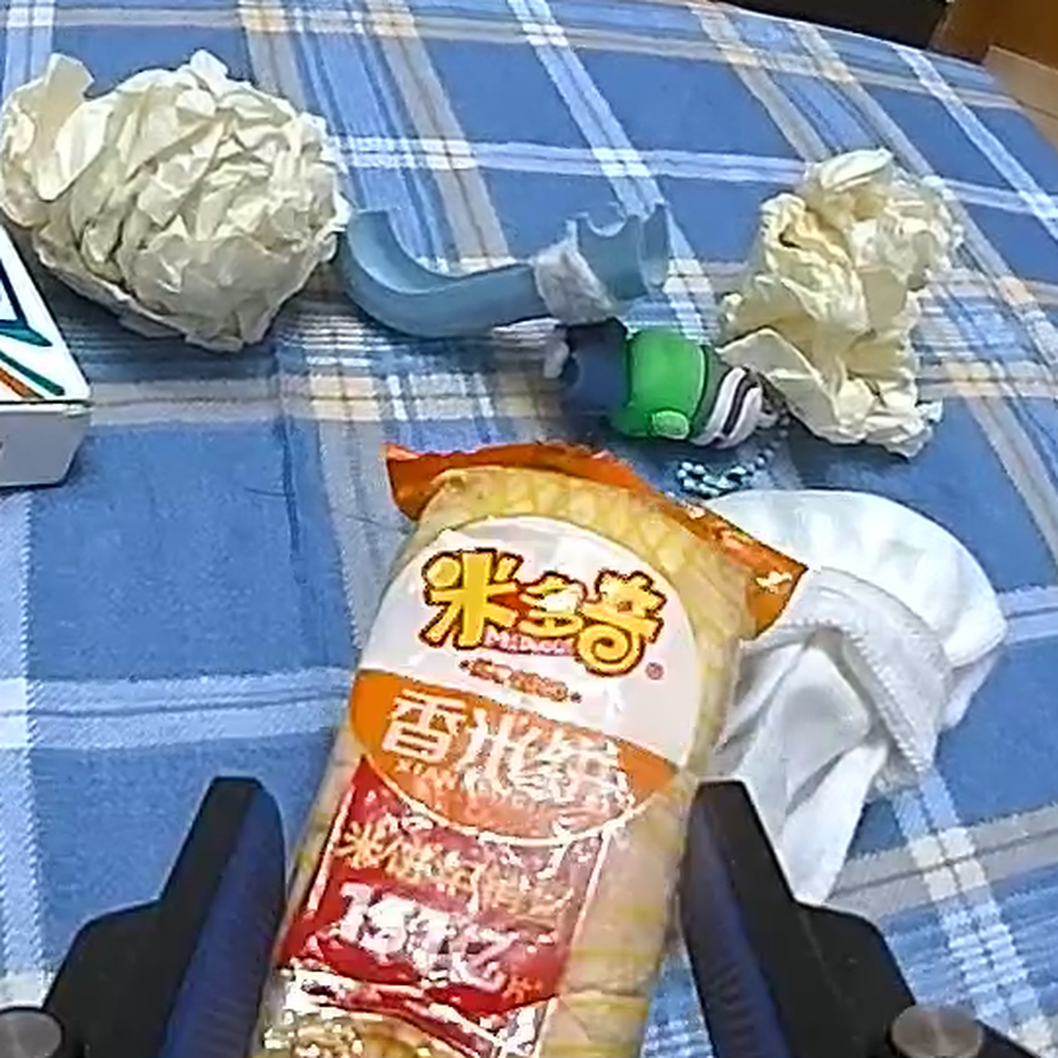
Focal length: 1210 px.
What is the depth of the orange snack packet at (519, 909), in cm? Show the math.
Physical size ~ 3.6 cm
Edges: (299, 852), (666, 948)
Size in pixels = sqrt((666 - 299)**2 + (948 - 852)**2) = 379 px
Depth = focal length * physical size / size in pixels = 1210 * 3.6 / 379 = 11.5 cm
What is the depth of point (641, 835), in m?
0.112
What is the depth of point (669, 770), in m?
0.117
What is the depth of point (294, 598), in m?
0.198
